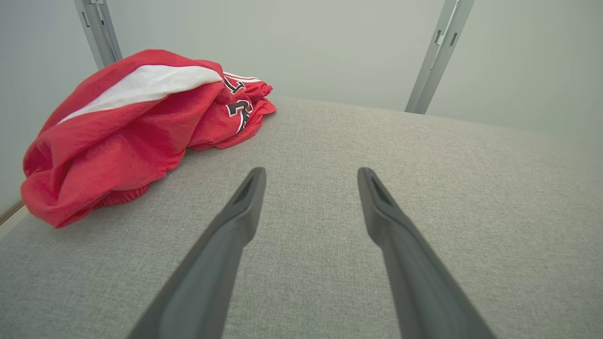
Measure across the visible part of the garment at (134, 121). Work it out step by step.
Actual size: about 12.0 cm
Endpoints: (106, 67), (164, 176)
Size in pixels = sqrt((164 - 106)^2 + (176 - 67)^2) = 123 px
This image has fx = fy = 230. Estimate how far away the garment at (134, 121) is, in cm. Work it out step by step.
Depth = focal length * actual size / size in pixels = 230 * 12.0 / 123 = 22.4 cm
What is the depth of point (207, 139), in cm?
27.8
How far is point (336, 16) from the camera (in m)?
0.64
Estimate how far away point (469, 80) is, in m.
0.70
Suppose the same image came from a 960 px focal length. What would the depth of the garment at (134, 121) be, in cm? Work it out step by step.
Depth = focal length * actual size / size in pixels = 960 * 12.0 / 123 = 93.7 cm
